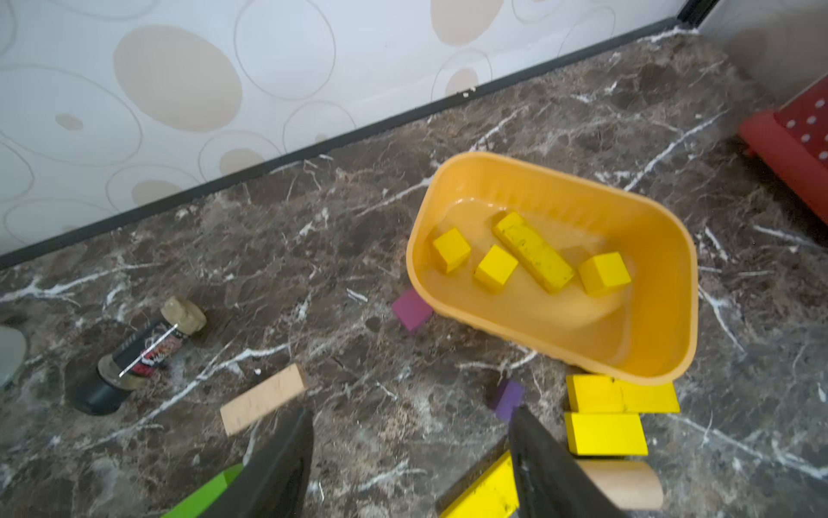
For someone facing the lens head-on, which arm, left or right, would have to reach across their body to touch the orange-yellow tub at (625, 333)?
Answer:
right
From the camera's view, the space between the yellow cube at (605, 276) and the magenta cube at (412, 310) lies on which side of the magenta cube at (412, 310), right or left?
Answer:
right
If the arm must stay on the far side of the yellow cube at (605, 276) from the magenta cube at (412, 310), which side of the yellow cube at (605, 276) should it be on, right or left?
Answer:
right
